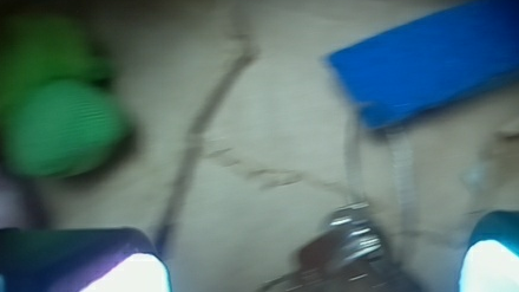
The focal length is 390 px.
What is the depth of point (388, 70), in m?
0.12
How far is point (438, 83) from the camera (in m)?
0.12
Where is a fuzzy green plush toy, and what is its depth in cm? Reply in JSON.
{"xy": [47, 104], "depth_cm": 12.4}
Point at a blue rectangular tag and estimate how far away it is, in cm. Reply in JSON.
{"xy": [448, 57], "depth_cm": 12.0}
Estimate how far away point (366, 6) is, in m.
0.15
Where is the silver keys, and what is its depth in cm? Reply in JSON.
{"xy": [336, 280], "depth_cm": 12.8}
